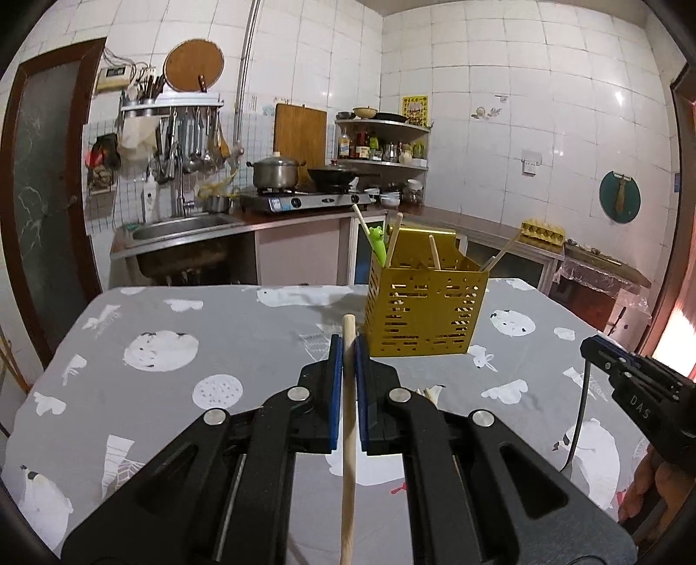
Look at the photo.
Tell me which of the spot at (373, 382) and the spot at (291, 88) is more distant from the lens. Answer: spot at (291, 88)
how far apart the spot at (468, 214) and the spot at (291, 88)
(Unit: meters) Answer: 1.59
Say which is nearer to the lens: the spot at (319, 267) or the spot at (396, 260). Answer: spot at (396, 260)
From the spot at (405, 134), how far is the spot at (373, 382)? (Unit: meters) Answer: 2.24
